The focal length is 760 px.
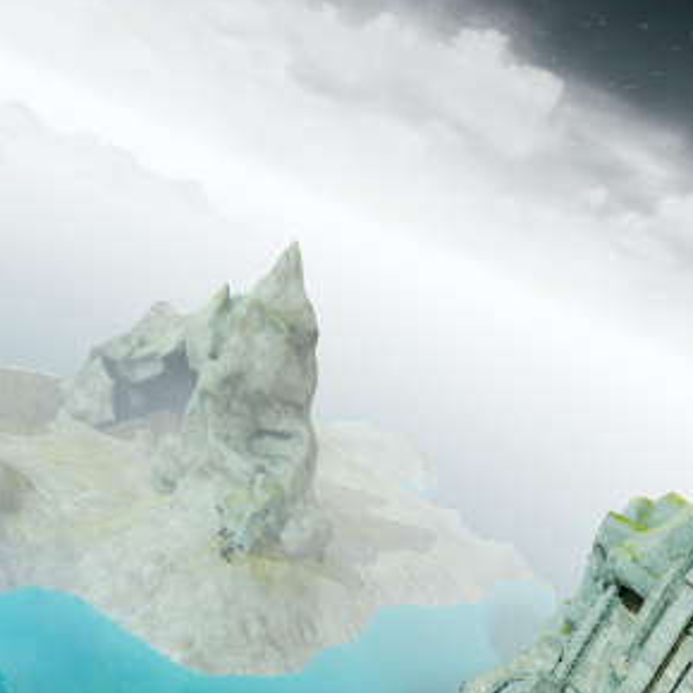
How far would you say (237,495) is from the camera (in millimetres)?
74366

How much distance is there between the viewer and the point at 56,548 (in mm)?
65490

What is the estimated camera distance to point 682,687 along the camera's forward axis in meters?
29.0

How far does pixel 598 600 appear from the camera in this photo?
41869 millimetres

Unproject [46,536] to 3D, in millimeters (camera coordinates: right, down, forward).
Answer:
(-27321, 17513, 66317)

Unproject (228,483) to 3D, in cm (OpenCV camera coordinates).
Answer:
(-1213, 1423, 7516)

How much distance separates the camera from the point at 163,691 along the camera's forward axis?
59.0m

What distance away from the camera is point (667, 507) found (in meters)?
41.9

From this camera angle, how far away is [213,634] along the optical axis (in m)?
63.8

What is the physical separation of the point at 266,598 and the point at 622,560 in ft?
136

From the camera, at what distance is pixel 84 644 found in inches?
2406

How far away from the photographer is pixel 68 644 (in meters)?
60.4

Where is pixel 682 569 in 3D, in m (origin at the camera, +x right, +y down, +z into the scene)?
(13.23, 9.10, 30.55)
